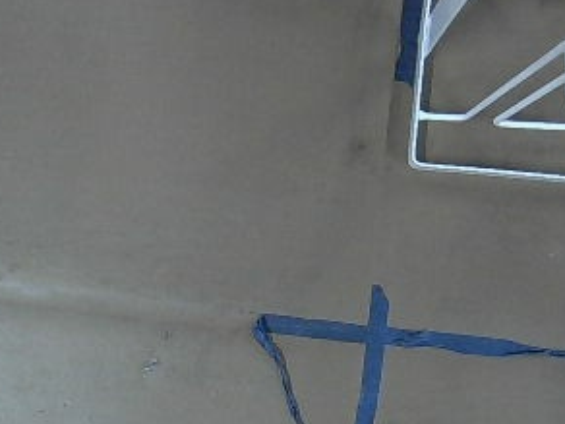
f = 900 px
estimated depth of pixel x=362, y=39 - 49.1cm
camera range to pixel x=88, y=413 - 47.3cm
pixel x=384, y=397–pixel x=88, y=413 distance - 15.9cm
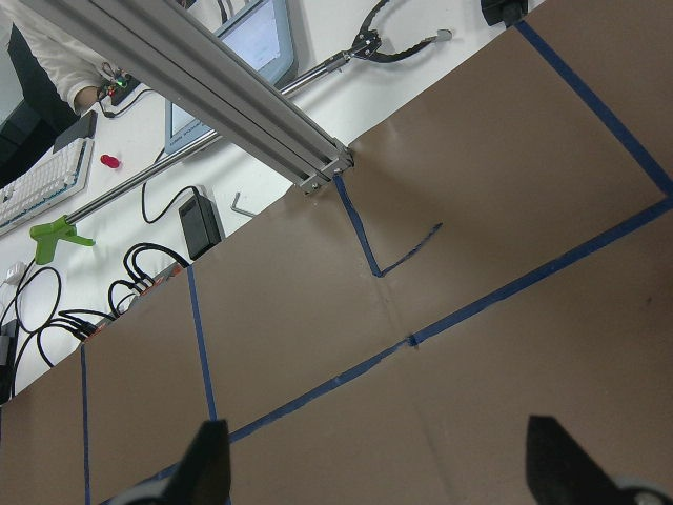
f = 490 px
estimated depth of pixel x=374, y=422 - 44.1cm
camera range to pixel x=455, y=316 - 42.9cm
pixel x=188, y=415–pixel x=146, y=113 distance - 67.7cm
